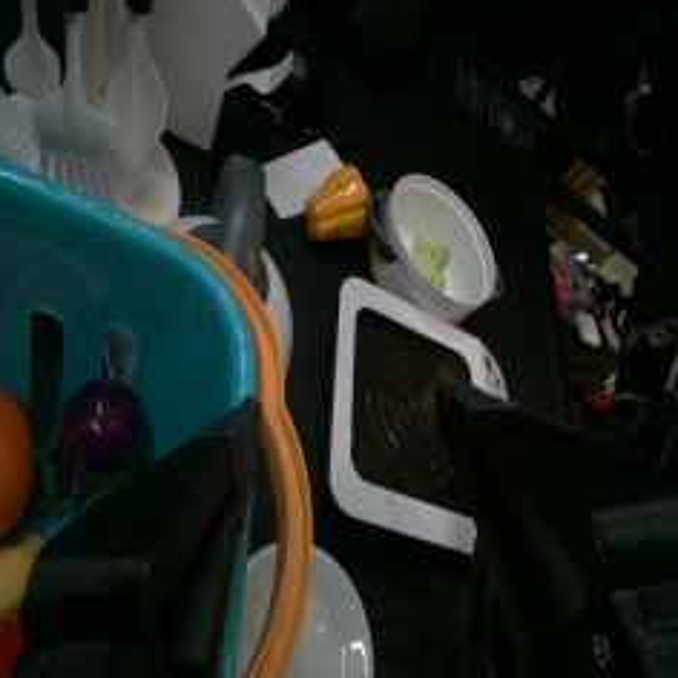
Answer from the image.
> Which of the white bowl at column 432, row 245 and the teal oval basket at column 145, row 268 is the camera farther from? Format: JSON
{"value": "white bowl"}
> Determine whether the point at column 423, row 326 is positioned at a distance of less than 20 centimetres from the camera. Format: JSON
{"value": false}
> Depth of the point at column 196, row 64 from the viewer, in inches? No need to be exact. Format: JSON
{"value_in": 13}
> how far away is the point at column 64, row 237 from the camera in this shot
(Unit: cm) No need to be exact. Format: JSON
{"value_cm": 17}
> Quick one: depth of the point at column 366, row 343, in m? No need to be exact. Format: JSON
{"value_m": 0.34}
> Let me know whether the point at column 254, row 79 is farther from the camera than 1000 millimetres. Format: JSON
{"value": false}
